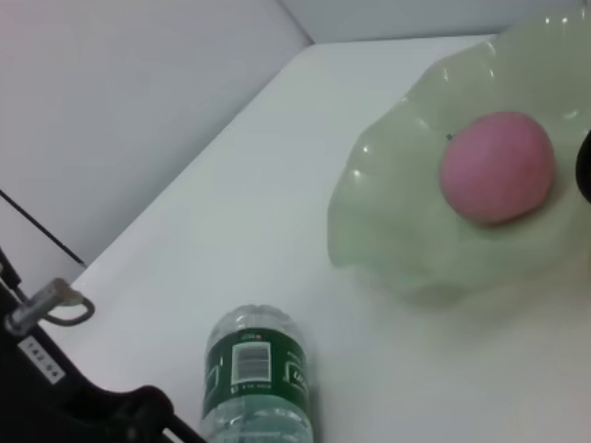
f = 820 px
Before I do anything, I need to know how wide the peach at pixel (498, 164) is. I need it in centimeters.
6.6
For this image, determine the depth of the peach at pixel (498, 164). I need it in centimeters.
45.1
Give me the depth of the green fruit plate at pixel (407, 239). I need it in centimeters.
51.0
